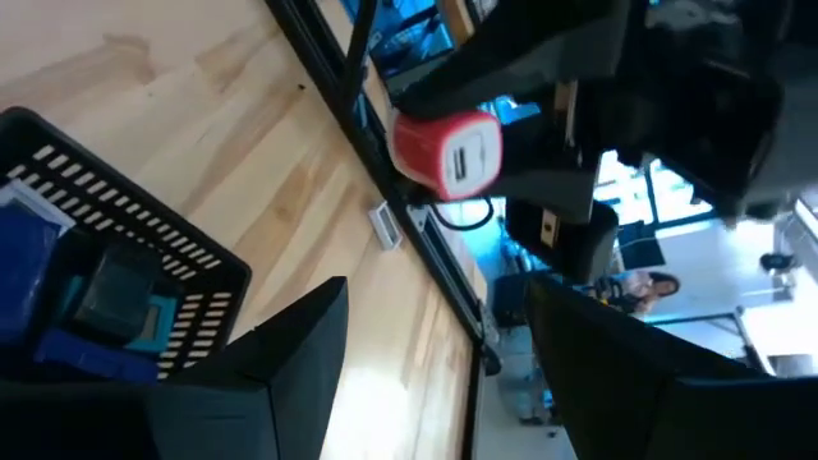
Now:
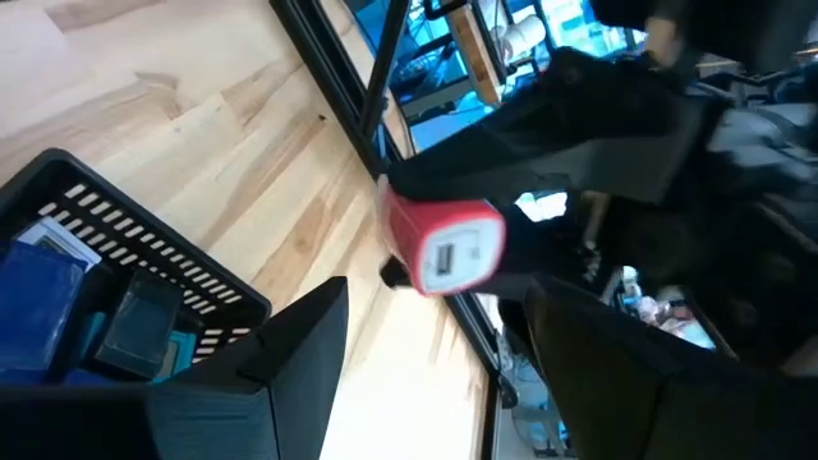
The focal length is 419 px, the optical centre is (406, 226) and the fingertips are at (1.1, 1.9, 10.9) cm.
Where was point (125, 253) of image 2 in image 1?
[101, 218]
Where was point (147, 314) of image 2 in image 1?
[126, 279]
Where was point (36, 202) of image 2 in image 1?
[4, 164]
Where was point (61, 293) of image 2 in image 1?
[35, 255]
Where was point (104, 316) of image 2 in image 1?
[81, 279]
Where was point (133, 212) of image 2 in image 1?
[106, 175]
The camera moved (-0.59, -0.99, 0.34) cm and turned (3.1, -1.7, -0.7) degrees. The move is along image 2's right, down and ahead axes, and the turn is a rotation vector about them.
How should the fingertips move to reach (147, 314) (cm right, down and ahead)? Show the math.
Same point in image 1: (126, 279)
Lens distortion: small, but there's too little parallax to triangulate reliably
Depth ~ 23.7 cm
Right of the camera ~ -14.9 cm
Down from the camera ~ 5.1 cm
Offset = (right, down, depth) - fingertips = (-14.9, 5.1, 23.7) - (1.1, 1.9, 10.9) = (-16.0, 3.2, 12.8) cm
If I closed now, would that point be between the fingertips? no
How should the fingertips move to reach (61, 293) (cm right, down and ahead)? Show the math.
Same point in image 1: (35, 255)
Lens distortion: small
Corrected for the turn = (35, 255) rotated by (-3.1, 1.7, 0.7) degrees = (54, 272)
Parallax in y = 272 - 293 = -21 px
Pixels from centre = 272 - 226 = 46 px
Depth = (focal length * move down - pixels from centre * move ahead) / parallax = (419 * (-0.99) - 46 * 0.34) / (-21) = (-414.81 - 15.64) / (-21) = -430.45 / (-21) = 20.5 cm
Right of the camera ~ -17.1 cm
Down from the camera ~ 3.3 cm
Offset = (right, down, depth) - fingertips = (-17.1, 3.3, 20.5) - (1.1, 1.9, 10.9) = (-18.2, 1.4, 9.6) cm
If I closed now, would that point be between the fingertips? no
